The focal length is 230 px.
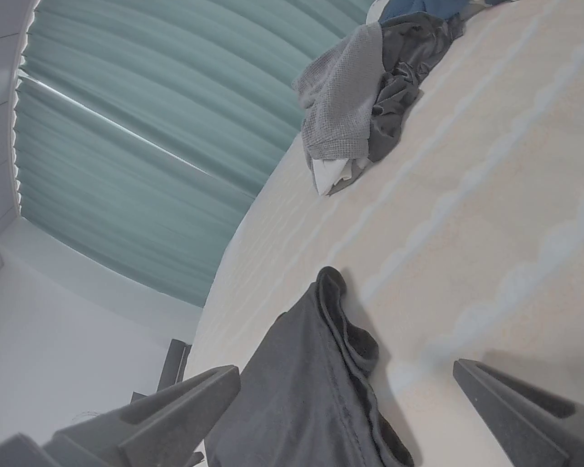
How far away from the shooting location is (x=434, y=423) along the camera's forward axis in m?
0.080

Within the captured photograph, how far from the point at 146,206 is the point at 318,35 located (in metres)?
1.771

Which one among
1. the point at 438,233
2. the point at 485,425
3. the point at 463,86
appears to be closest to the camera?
the point at 485,425

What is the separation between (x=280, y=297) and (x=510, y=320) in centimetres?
29.6

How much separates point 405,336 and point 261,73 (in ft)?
5.152

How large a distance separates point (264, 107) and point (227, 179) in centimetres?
57.8

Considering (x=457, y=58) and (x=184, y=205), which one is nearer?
(x=457, y=58)

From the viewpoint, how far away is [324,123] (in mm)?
251

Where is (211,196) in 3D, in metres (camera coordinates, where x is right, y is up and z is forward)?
(-0.623, 0.283, 1.812)

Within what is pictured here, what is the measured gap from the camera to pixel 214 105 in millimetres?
1411

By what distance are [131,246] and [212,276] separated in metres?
0.858

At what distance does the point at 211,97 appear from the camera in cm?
138.3

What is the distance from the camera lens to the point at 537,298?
0.065 meters

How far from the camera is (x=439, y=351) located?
99 mm

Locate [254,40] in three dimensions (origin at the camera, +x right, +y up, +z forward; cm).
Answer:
(-26.1, 111.1, 117.0)

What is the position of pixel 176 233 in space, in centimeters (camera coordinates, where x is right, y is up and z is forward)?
(-101.8, 0.9, 203.2)

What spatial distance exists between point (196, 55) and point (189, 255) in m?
1.621

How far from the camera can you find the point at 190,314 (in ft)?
8.263

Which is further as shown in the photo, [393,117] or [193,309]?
[193,309]

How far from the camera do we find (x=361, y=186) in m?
0.270

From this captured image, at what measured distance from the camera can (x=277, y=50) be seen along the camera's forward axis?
1.200 meters

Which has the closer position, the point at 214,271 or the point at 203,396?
the point at 203,396

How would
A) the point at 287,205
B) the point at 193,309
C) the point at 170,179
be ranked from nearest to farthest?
the point at 287,205 → the point at 170,179 → the point at 193,309
